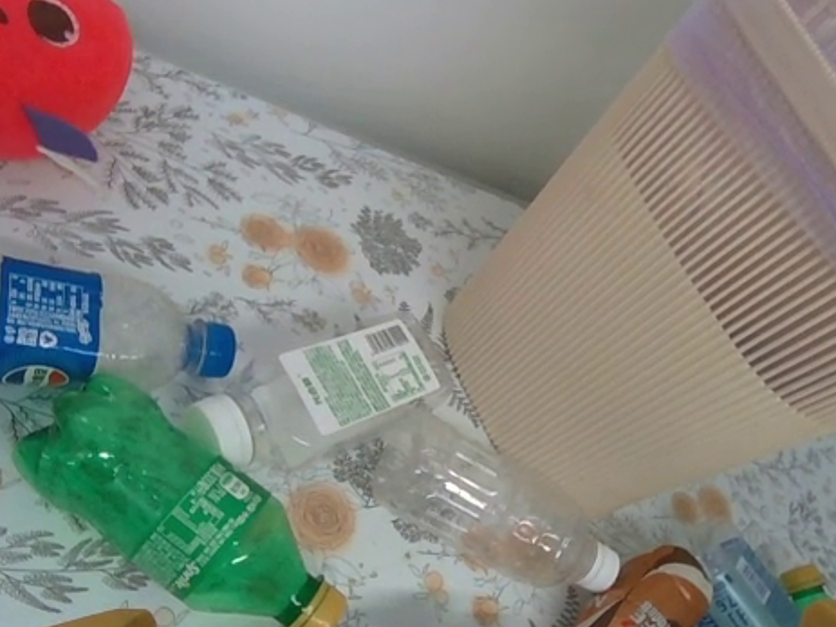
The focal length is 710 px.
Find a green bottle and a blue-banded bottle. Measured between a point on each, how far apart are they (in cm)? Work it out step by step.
Green bottle: pixel (165, 495), depth ≈ 30.6 cm
Blue-banded bottle: pixel (47, 322), depth ≈ 31.3 cm
Gap in the image plane ≈ 9.4 cm
Depth gap = 31.3 - 30.6 = 0.7 cm
Total distance = √(gap in the image plane² + depth gap²) = √(9.4² + 0.7²) = 9.4 cm
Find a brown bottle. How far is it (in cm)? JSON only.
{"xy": [643, 611], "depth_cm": 42.7}
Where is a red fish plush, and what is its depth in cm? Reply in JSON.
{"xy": [2, 33], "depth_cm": 33.7}
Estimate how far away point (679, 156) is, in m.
0.346
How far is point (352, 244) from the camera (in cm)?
51.8
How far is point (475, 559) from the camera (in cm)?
42.4
